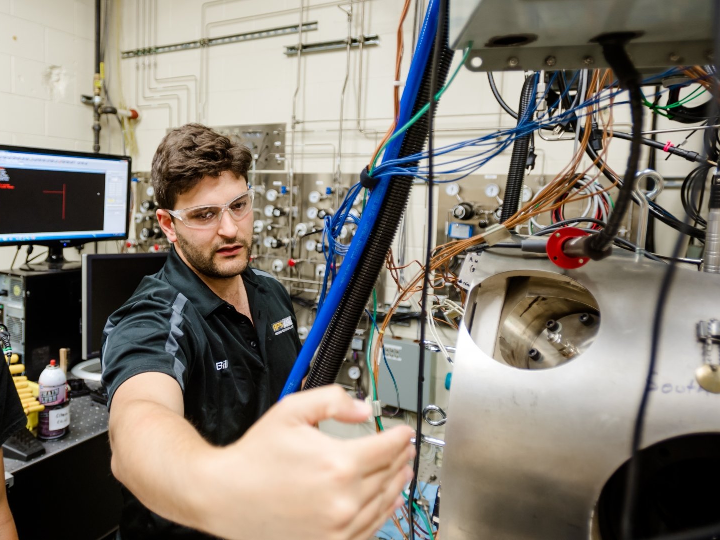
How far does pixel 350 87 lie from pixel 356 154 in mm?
332

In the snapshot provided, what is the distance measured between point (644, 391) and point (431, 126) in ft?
1.04

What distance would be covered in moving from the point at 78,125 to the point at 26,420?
2492 mm

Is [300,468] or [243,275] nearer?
[300,468]

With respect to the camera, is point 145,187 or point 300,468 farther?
point 145,187

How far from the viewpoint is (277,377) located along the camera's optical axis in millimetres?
1288

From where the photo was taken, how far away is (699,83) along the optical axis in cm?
72

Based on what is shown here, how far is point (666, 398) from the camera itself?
55 cm

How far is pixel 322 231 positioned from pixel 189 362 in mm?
1679

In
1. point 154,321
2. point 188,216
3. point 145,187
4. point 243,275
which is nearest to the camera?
point 154,321

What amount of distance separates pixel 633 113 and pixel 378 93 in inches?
87.7

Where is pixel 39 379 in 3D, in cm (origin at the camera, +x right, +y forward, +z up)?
(-100, 149, -35)

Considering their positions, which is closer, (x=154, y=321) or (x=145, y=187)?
(x=154, y=321)

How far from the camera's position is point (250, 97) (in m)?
2.84

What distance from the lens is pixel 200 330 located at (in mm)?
1049

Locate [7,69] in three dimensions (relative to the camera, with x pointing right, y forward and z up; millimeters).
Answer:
(-1903, 2539, 1091)

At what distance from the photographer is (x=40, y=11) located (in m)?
2.68

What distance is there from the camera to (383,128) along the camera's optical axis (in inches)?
102

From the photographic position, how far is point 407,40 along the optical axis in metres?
2.51

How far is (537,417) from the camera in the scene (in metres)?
0.58

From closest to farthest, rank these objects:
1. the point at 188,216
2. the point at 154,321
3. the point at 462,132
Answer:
1. the point at 154,321
2. the point at 188,216
3. the point at 462,132

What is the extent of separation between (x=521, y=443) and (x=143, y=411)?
439mm

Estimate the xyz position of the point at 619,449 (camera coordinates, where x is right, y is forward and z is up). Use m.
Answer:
(0.24, 0.56, -0.17)
